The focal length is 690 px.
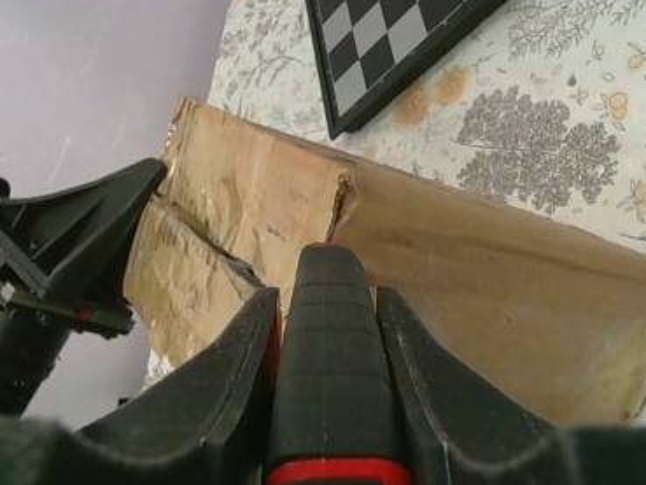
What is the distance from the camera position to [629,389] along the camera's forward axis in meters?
0.334

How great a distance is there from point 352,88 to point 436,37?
0.312ft

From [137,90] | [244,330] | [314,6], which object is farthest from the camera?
[137,90]

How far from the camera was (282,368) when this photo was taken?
104 millimetres

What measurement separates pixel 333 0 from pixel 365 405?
0.577 metres

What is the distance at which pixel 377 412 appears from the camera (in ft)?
0.297

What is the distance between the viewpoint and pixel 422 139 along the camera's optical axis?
1.699ft

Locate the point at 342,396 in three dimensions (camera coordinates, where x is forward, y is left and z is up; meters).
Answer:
(0.093, -0.003, -0.021)

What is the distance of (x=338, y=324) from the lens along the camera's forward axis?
0.115m

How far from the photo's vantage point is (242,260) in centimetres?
27.1

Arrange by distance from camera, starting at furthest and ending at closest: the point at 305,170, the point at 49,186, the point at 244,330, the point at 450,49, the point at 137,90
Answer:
the point at 137,90
the point at 49,186
the point at 450,49
the point at 305,170
the point at 244,330

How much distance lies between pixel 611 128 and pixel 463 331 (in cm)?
19.9

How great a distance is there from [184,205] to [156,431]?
26.3 centimetres

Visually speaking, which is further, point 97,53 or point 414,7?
point 97,53

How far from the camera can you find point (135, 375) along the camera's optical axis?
0.860 meters

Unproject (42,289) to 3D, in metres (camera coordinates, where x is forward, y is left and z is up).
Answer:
(0.345, 0.139, -0.023)

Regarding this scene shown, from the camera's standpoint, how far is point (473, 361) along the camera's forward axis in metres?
0.270

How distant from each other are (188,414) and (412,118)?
47.2cm

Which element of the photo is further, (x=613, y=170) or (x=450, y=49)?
(x=450, y=49)

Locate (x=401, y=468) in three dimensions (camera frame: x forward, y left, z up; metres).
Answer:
(0.082, -0.009, -0.027)

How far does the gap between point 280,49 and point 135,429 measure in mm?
682

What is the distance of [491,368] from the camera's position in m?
0.277
